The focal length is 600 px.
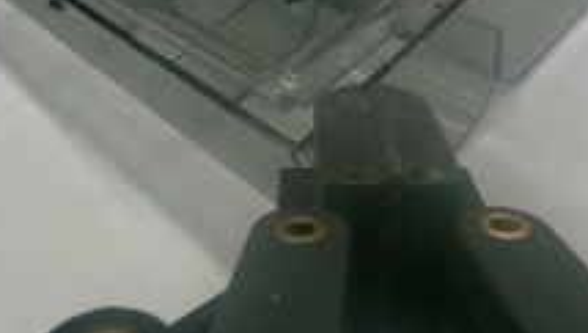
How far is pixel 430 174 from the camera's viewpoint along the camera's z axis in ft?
0.252

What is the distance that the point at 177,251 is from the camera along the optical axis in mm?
148

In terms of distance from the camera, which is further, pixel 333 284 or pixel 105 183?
pixel 105 183

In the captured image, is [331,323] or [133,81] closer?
[331,323]

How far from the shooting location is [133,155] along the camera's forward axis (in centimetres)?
17.1

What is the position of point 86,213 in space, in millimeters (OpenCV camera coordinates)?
(-55, 12, 162)

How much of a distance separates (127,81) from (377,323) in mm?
113

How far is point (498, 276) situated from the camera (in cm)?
6.1

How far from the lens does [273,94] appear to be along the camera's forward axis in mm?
97

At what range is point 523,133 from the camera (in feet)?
0.478

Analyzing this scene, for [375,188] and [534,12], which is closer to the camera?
[375,188]

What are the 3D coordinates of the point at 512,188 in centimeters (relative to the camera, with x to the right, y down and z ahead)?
(5.1, 0.5, 13.7)

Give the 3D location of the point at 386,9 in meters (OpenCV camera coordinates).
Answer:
(0.016, -0.027, 0.100)

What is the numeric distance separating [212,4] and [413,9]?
4.51 inches

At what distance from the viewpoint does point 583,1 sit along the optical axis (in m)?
0.162

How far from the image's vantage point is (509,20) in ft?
0.432

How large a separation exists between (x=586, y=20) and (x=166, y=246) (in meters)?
0.130

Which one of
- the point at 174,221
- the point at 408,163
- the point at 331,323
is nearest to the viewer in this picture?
the point at 331,323

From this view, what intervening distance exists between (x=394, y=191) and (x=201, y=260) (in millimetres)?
80

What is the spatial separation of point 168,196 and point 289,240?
95 mm

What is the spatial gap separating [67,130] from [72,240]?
4.2cm

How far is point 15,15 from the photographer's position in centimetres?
23.0

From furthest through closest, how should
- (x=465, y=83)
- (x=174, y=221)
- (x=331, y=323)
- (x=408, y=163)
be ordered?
(x=174, y=221), (x=465, y=83), (x=408, y=163), (x=331, y=323)
